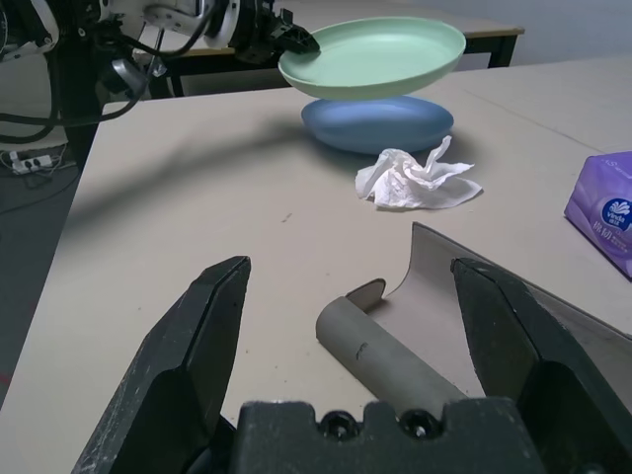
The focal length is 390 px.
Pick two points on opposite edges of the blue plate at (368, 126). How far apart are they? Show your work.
True size ~ 17.7 cm
Opposite edges: (306, 129), (453, 122)
Apparent size = sqrt((453 - 306)**2 + (129 - 122)**2) = 147 px
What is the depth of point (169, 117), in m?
0.550
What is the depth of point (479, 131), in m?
0.524
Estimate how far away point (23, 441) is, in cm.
18.2
